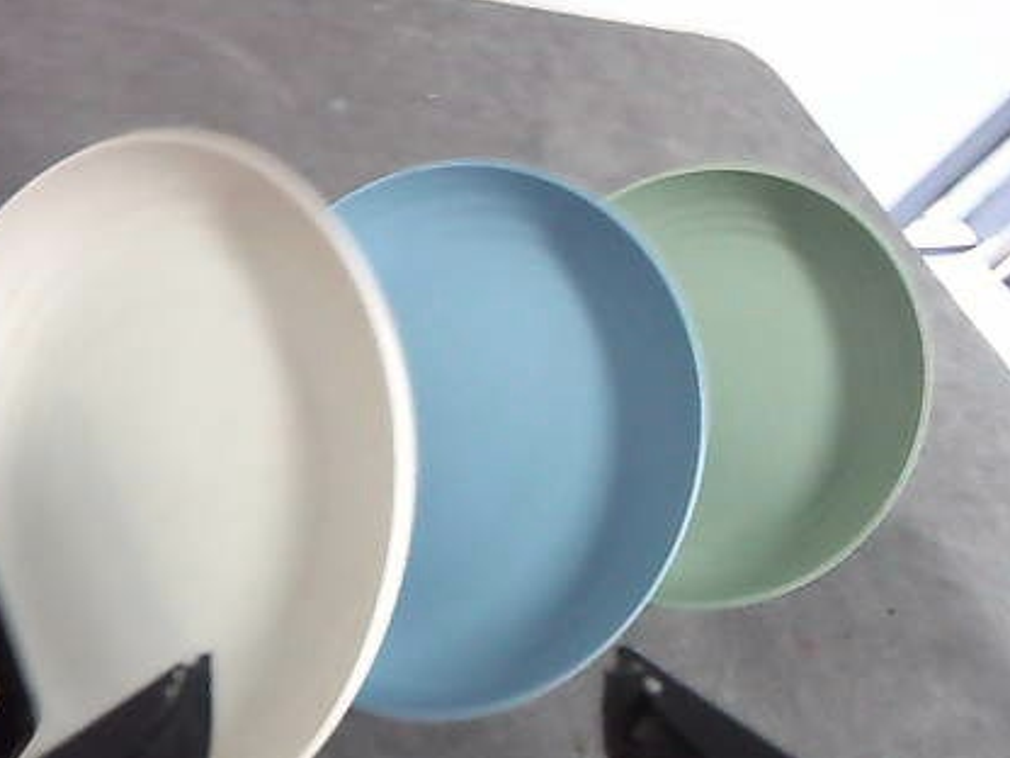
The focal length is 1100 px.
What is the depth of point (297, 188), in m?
0.296
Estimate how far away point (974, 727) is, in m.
0.621
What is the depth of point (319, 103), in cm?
65.3
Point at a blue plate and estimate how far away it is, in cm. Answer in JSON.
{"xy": [535, 312], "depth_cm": 40.1}
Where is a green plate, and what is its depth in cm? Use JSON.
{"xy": [799, 304], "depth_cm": 48.8}
